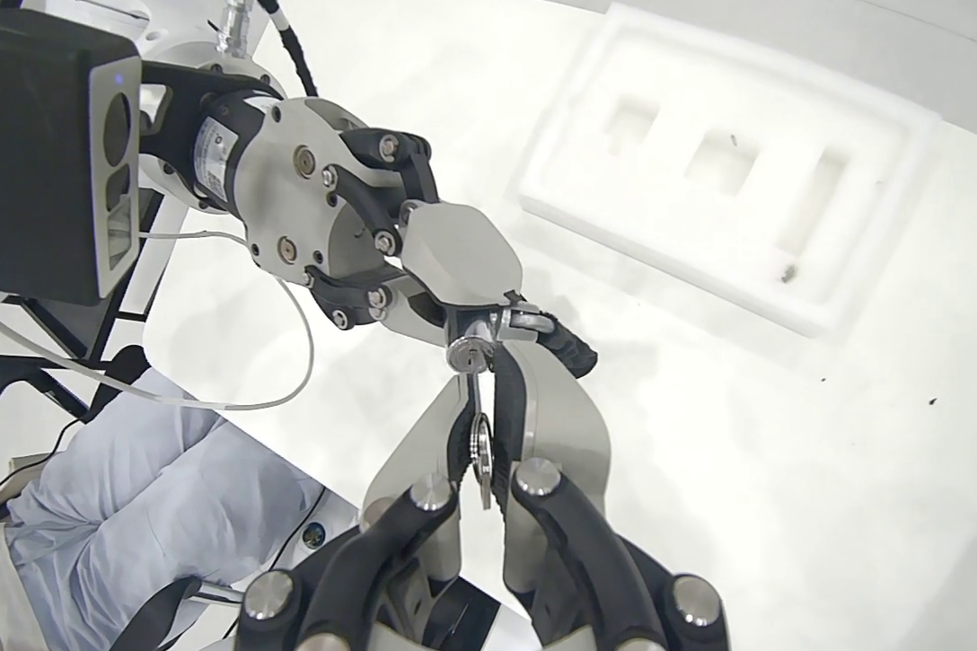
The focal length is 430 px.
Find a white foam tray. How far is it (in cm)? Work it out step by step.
Pixel: (749, 171)
Opposite edges: (561, 86), (891, 234)
Apparent span = sqrt((891 - 561)^2 + (234 - 86)^2) = 362 px
Physical span ≈ 32.3 cm
Depth = focal length * physical span / apparent span = 430 * 32.3 / 362 = 38.4 cm
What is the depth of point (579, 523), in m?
0.078
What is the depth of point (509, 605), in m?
0.457
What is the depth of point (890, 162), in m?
0.343
